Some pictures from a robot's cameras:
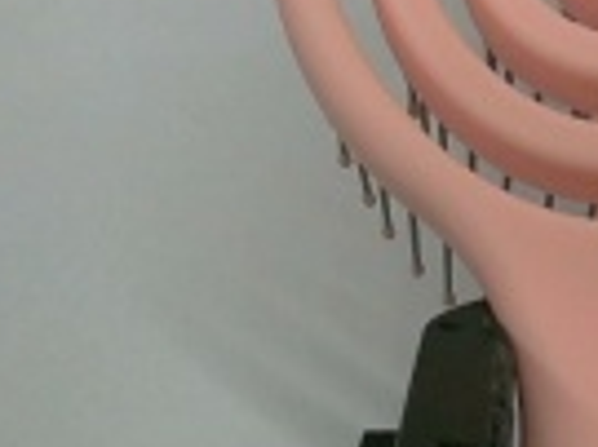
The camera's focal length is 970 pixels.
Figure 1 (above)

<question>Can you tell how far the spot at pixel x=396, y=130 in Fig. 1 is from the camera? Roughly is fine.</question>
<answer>9 centimetres.</answer>
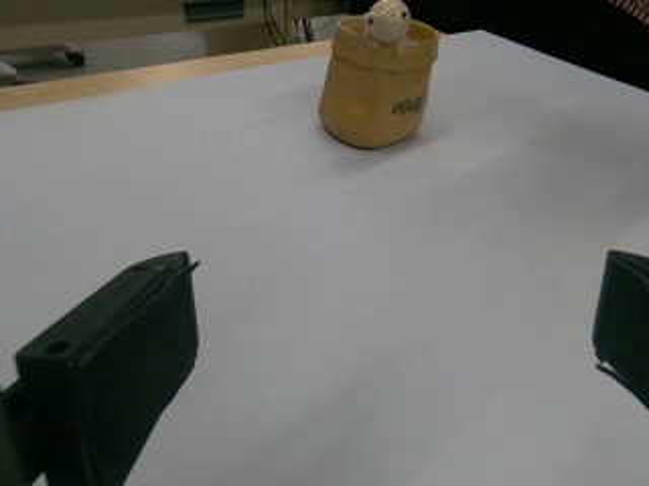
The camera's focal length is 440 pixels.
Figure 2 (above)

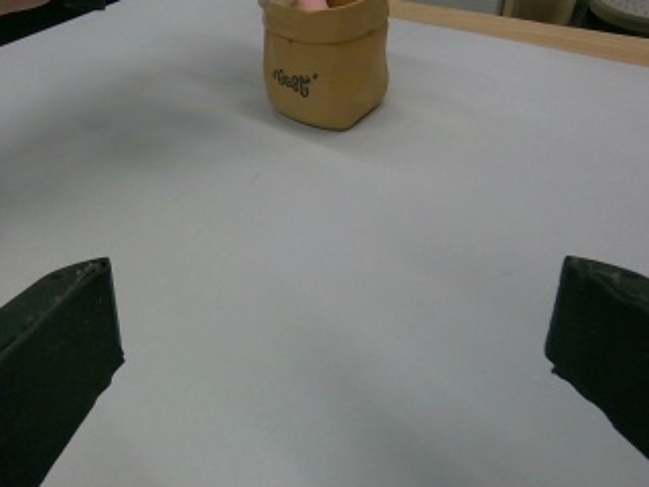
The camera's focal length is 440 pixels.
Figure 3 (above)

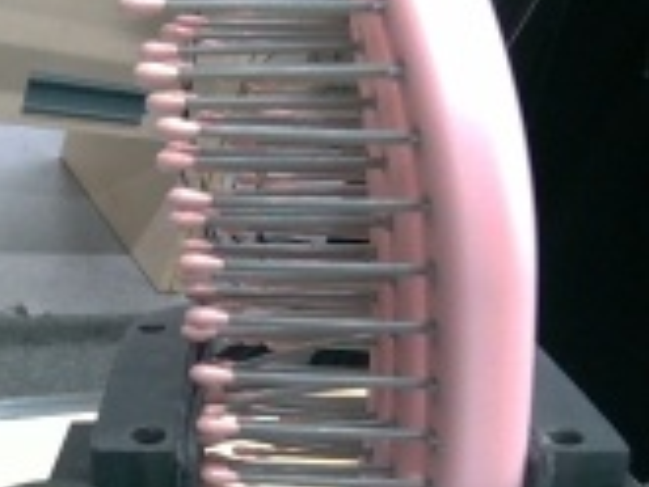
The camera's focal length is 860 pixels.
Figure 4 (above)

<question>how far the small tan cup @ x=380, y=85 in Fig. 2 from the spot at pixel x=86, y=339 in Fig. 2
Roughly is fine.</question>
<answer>28 centimetres.</answer>
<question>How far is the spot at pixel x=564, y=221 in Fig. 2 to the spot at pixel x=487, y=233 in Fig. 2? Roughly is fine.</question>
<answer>6 centimetres.</answer>
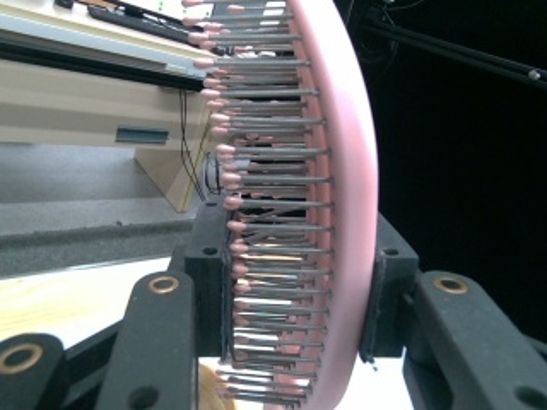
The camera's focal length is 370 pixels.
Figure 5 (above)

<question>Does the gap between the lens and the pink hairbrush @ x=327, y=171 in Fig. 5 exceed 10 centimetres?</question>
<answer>No.</answer>
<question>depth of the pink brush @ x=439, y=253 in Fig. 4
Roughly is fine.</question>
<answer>8 centimetres.</answer>
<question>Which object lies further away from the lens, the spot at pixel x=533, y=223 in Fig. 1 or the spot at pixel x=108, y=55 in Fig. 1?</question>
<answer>The spot at pixel x=108, y=55 in Fig. 1.</answer>
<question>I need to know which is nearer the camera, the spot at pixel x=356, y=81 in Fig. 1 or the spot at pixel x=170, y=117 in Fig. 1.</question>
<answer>The spot at pixel x=356, y=81 in Fig. 1.</answer>
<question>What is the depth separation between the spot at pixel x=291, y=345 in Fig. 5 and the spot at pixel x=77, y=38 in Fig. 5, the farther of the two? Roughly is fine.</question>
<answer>91 centimetres.</answer>
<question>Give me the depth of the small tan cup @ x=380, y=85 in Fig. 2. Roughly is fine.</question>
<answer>30 centimetres.</answer>
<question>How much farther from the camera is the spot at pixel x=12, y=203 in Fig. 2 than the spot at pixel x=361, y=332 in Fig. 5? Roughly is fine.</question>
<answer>16 centimetres.</answer>
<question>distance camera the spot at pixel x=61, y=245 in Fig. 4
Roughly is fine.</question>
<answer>168 centimetres.</answer>
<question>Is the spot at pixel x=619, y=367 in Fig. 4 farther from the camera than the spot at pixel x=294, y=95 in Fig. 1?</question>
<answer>Yes.</answer>
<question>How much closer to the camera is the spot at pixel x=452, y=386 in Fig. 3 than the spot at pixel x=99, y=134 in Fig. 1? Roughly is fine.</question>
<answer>3 centimetres.</answer>
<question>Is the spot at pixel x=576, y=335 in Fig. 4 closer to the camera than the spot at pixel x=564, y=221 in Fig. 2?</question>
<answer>No.</answer>
